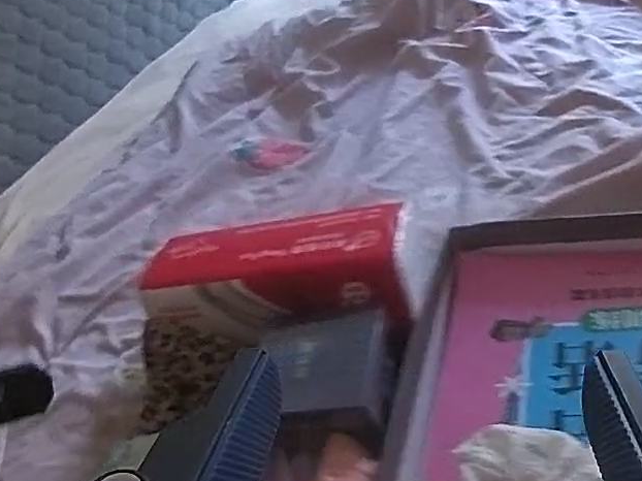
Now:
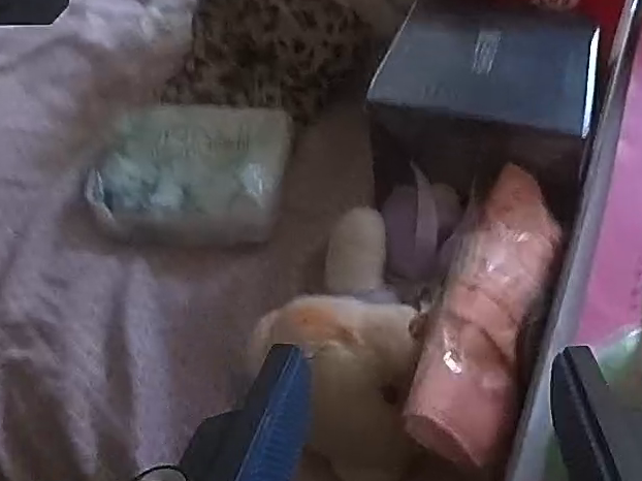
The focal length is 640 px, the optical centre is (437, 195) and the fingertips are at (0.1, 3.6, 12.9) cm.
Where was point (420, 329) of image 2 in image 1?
out of view
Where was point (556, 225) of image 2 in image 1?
[372, 462]
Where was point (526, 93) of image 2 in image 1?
[333, 383]
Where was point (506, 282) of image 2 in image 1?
out of view
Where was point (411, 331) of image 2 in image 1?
out of view
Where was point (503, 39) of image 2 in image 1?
[317, 346]
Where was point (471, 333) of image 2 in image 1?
out of view
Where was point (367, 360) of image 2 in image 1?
out of view
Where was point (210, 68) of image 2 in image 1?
[161, 403]
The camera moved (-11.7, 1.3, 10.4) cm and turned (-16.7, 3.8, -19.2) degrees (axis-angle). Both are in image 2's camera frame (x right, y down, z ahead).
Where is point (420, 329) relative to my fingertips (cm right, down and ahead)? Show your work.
In image 1: out of view, so can't triangulate
Depth ≈ 17.0 cm
Right of the camera = (x − centre x) × depth / focal length = (420 − 437) × 17.0 / 640 = -0.5 cm
Down from the camera = (y − centre y) × depth / focal length = (329 − 195) × 17.0 / 640 = 3.6 cm
From the fingertips = (right, down, depth) − fingertips = (-0.5, 3.6, 17.0) − (0.1, 3.6, 12.9) = (-0.6, 0.0, 4.1) cm
If I closed now, would that point be between the fingertips? no
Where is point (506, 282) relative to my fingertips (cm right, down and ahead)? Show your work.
In image 1: out of view, so can't triangulate
Depth ≈ 17.9 cm
Right of the camera = (x − centre x) × depth / focal length = (506 − 437) × 17.9 / 640 = 1.9 cm
Down from the camera = (y − centre y) × depth / focal length = (282 − 195) × 17.9 / 640 = 2.4 cm
From the fingertips = (right, down, depth) − fingertips = (1.9, 2.4, 17.9) − (0.1, 3.6, 12.9) = (1.8, -1.2, 5.0) cm
If I closed now, would that point be between the fingertips? no
